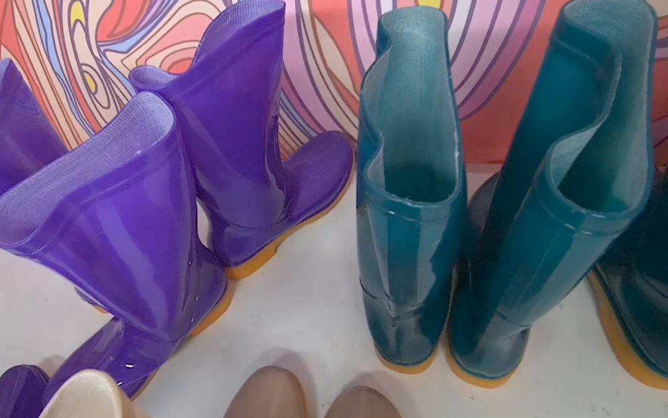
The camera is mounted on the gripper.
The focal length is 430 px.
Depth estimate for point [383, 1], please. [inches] About 19.9 inches from the camera.
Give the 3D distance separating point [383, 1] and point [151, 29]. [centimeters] About 29.8 centimeters.
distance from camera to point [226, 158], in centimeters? It's about 38.7 centimeters away.
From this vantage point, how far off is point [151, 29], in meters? Close to 0.548 meters.
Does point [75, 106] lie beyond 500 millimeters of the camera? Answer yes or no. Yes
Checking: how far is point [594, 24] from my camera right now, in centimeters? The camera is 29.3 centimeters from point [594, 24].
